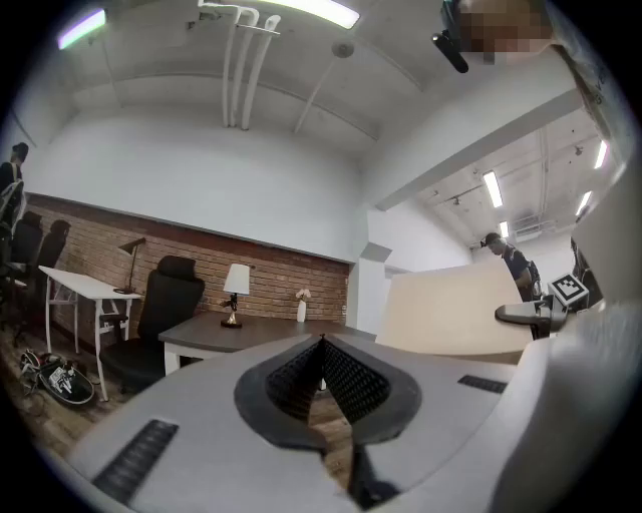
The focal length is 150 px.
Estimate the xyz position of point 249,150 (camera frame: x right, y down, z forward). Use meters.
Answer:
(-0.842, -1.233, 1.448)

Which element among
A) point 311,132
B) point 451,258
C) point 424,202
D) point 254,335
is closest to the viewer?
point 254,335

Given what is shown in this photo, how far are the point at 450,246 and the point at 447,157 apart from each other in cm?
333.3

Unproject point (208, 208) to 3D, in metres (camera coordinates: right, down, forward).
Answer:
(-1.039, -0.438, 1.161)

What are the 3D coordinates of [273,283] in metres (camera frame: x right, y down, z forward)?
(-0.473, 0.259, 1.427)

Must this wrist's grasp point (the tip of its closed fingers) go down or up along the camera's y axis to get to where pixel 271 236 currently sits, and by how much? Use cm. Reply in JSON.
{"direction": "up", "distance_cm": 24.0}

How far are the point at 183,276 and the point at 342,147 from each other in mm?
2581

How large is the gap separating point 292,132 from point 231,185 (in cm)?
127.2

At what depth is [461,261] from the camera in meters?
3.591

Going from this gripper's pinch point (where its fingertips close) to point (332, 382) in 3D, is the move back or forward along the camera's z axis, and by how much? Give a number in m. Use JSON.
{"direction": "back", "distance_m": 0.021}

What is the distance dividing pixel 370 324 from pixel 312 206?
4.873 feet

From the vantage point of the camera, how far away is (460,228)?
3.551 metres

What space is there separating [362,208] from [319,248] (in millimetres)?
780

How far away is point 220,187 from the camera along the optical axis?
4.078 ft

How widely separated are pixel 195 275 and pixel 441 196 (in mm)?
4146

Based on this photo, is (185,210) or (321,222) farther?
(321,222)

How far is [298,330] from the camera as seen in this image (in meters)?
1.003

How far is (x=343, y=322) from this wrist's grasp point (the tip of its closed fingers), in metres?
1.731

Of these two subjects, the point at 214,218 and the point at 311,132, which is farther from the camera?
the point at 311,132

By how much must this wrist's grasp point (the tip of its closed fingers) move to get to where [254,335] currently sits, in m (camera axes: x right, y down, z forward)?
(-0.376, 0.376, 0.622)

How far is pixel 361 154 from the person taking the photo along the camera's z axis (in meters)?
2.138

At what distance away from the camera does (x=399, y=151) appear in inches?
58.17

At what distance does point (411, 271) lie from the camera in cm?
217.8

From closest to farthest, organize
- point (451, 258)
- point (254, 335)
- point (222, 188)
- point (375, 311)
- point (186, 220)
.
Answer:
point (254, 335) → point (186, 220) → point (222, 188) → point (375, 311) → point (451, 258)

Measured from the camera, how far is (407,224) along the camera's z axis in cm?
243.9

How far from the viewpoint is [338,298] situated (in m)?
1.709

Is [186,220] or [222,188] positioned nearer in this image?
[186,220]
